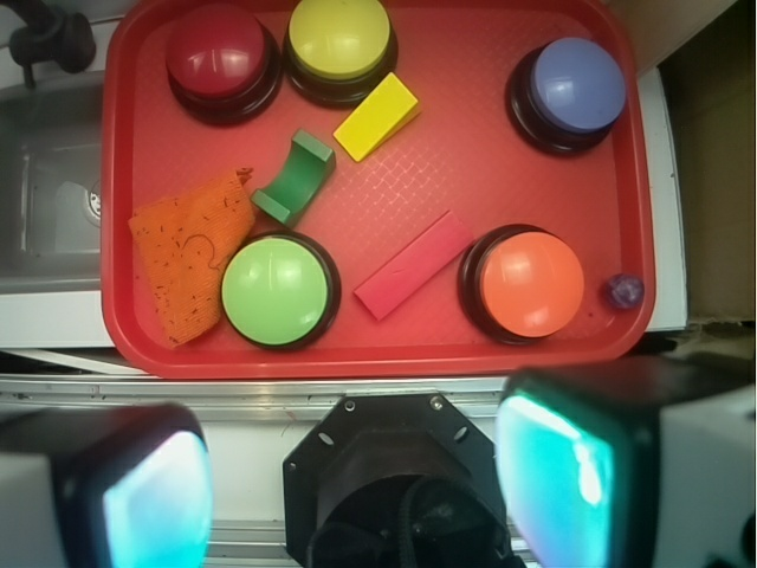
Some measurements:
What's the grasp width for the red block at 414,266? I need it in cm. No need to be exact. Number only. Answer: 3
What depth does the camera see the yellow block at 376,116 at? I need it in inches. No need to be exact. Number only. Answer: 11
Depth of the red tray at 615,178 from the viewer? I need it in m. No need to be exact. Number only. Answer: 0.30
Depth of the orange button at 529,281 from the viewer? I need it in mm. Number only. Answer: 258
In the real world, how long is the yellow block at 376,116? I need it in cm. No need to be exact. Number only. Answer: 6
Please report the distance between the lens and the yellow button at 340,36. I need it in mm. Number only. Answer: 263
